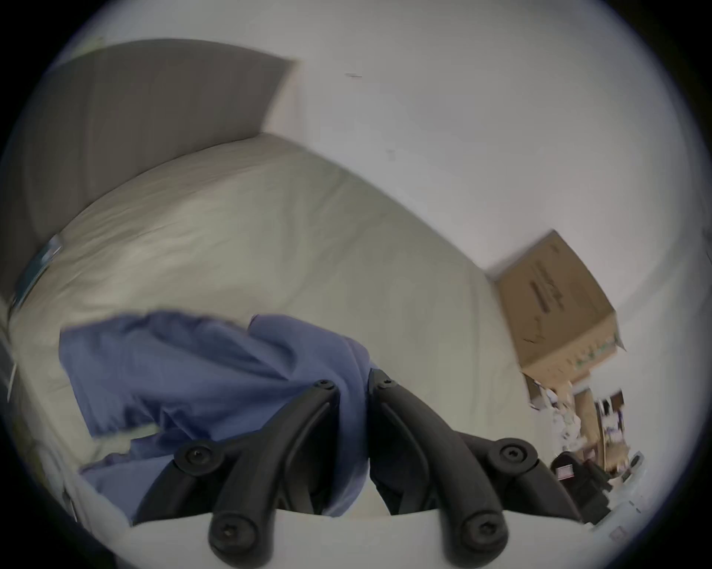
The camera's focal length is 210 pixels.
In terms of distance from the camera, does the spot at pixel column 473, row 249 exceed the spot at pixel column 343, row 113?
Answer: Yes
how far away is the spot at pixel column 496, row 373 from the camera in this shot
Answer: 55.0 cm
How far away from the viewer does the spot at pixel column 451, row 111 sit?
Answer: 59.6 cm
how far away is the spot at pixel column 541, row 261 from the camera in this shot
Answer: 81.5 cm
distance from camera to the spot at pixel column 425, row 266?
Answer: 68.2 cm
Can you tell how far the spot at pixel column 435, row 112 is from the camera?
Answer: 61.5 cm
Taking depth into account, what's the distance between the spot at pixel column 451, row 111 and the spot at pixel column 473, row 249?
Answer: 69.5 cm
